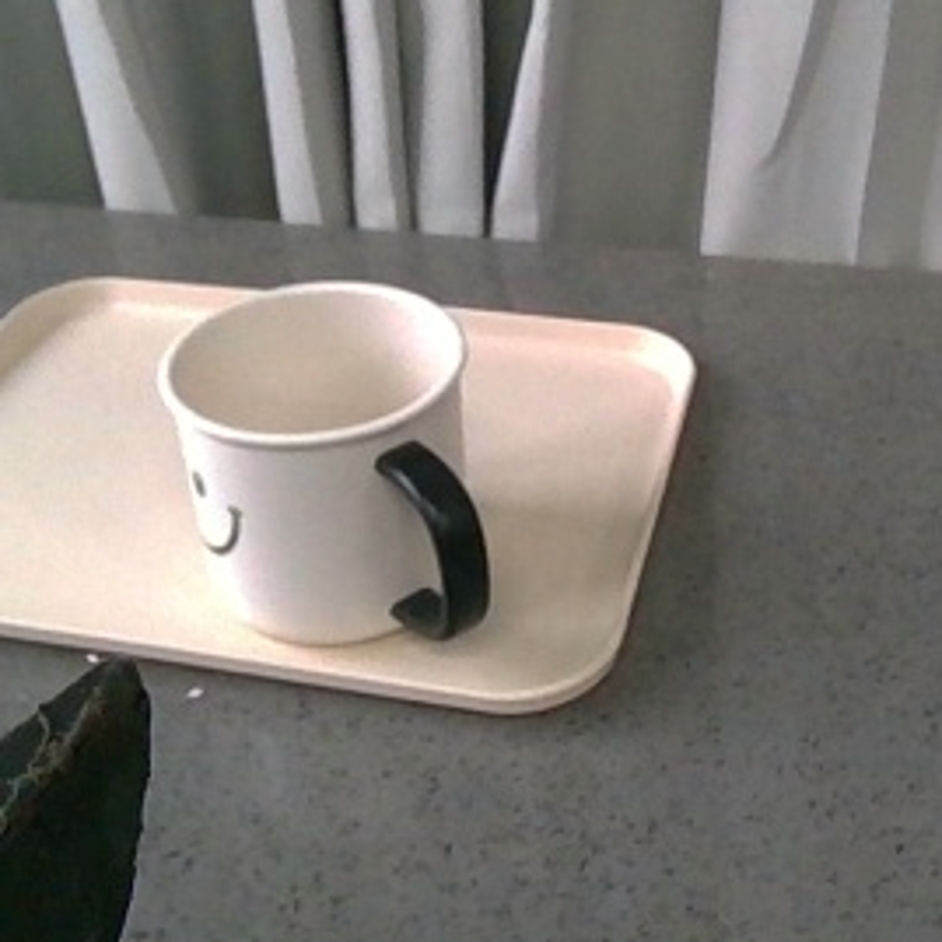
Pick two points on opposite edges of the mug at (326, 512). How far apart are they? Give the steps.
Real size ≈ 12.0 cm
Opposite edges: (305, 284), (339, 643)
Apparent size = √((339 - 305)² + (643 - 284)²) = 361 px
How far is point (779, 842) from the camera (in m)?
0.384
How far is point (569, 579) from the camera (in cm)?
47.4
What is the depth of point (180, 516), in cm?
50.3
